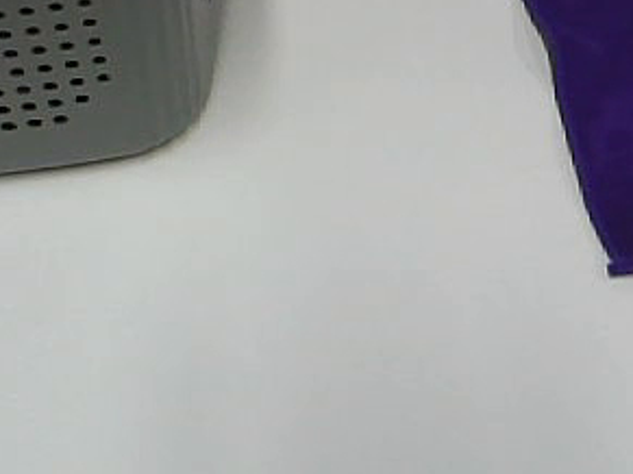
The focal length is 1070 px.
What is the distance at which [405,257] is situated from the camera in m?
0.426

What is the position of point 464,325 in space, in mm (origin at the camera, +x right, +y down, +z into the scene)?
(55, 33, 408)

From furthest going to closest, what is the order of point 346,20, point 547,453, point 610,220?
point 346,20, point 610,220, point 547,453

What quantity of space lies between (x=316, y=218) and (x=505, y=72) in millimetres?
117

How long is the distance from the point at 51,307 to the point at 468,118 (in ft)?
0.632

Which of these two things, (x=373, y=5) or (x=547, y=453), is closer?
(x=547, y=453)

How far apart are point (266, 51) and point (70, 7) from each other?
0.442ft

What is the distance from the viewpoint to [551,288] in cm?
41.7

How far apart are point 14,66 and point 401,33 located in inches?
7.38

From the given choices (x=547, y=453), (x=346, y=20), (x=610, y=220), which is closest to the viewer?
(x=547, y=453)

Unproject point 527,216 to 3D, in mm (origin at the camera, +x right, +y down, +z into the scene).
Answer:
(85, -9, 436)

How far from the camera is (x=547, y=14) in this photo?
50.1 cm

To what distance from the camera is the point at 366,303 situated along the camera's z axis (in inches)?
16.28

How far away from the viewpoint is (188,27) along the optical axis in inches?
16.39

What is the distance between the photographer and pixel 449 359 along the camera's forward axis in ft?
1.311

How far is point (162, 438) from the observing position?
15.11 inches

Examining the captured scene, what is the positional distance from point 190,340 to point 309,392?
5.0 cm

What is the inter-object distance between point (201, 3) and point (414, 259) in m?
0.138

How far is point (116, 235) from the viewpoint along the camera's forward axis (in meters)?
0.435

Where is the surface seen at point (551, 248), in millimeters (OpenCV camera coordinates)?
(92, 4, 426)

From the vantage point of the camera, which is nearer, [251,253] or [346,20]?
[251,253]

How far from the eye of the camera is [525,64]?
485 millimetres
